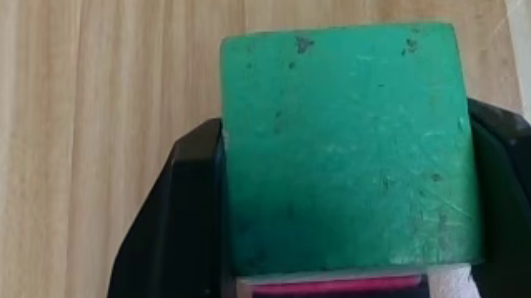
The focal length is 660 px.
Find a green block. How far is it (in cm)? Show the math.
Pixel: (350, 150)
Endpoints: (342, 26), (358, 272)
Apparent span = sqrt((358 - 342)^2 + (272 - 26)^2) = 247 px
Physical span ≈ 4.0 cm
Depth = focal length * physical span / apparent span = 660 * 4.0 / 247 = 10.7 cm
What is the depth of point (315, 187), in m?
0.103
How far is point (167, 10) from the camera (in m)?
0.220
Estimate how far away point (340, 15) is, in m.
0.207
